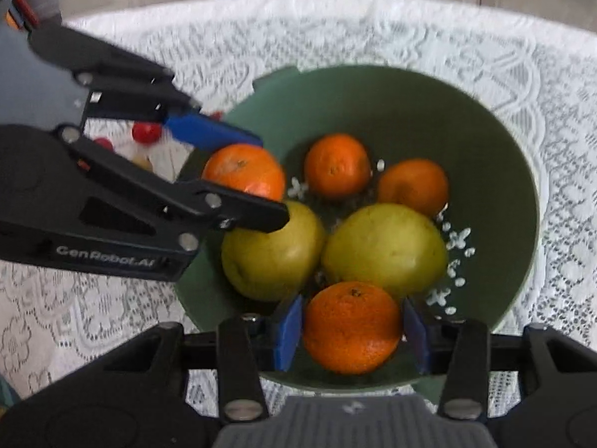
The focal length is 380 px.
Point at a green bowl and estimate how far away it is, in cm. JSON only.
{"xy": [404, 114], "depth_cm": 24.1}
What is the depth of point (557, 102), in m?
0.31
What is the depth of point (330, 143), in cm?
24.8
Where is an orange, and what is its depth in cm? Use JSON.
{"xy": [352, 321], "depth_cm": 13.2}
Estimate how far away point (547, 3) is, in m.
0.42
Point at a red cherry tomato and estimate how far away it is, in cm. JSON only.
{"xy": [149, 134], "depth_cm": 31.7}
